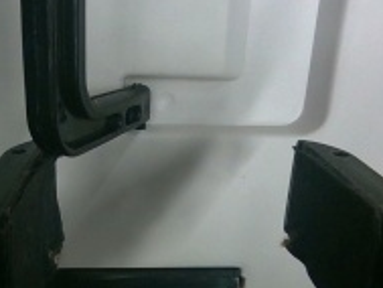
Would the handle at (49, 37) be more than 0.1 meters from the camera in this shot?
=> no
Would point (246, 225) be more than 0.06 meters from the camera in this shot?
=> yes
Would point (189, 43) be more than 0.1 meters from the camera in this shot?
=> yes
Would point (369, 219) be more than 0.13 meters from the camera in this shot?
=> no
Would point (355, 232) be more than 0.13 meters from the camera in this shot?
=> no
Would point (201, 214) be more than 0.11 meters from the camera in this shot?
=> yes
